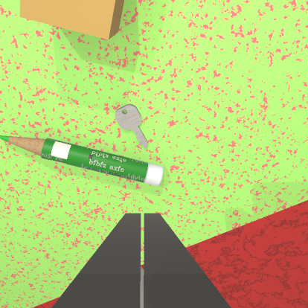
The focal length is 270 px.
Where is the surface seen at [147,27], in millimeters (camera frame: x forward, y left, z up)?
(179, 4, 86)

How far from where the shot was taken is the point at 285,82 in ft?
0.651

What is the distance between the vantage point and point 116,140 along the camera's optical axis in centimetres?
22.1

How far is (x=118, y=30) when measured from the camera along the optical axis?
0.179 metres

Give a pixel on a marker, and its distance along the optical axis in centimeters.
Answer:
(90, 158), 21.1 centimeters

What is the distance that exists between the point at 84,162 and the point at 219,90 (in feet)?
0.379

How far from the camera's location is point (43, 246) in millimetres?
278

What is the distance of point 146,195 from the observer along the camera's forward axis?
0.814ft

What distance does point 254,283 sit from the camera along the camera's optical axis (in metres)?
1.602

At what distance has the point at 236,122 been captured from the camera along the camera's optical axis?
0.214 metres

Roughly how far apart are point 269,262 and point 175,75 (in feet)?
5.183

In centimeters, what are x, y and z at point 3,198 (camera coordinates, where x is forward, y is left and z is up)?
(24.9, 13.9, -4.1)

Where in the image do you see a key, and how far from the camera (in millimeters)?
[131,121], 209 millimeters

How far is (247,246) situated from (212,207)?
1.346 metres

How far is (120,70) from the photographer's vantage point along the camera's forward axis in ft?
0.633
